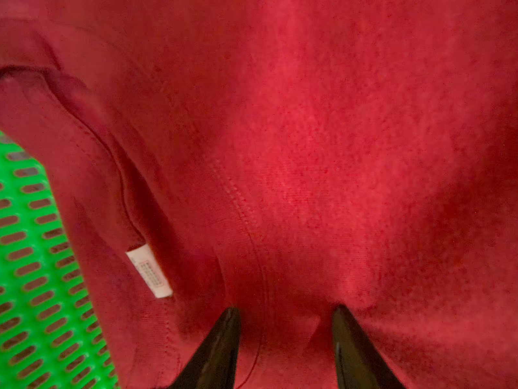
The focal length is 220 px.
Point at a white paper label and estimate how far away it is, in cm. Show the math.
Pixel: (142, 255)
Edge pixels: (136, 248), (168, 296)
Size in pixels = sqrt((168 - 136)^2 + (296 - 248)^2) = 58 px
True size: about 2.7 cm
Depth = focal length * true size / size in pixels = 220 * 2.7 / 58 = 10.2 cm
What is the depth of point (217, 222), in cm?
9.4
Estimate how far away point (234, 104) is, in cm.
8.3
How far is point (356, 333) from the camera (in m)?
0.07
